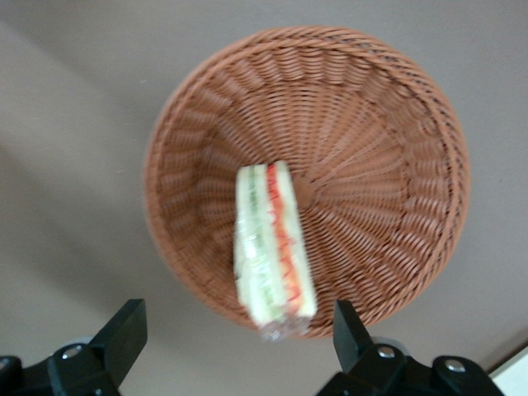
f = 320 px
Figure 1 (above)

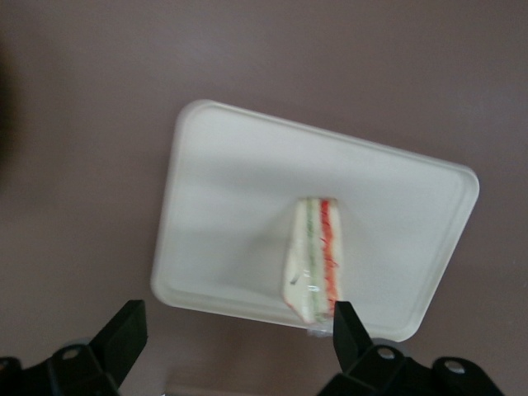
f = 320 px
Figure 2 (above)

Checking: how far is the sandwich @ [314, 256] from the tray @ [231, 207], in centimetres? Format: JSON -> {"answer_cm": 11.6}
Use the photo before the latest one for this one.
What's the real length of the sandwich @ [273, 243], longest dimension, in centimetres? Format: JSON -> {"answer_cm": 15.5}
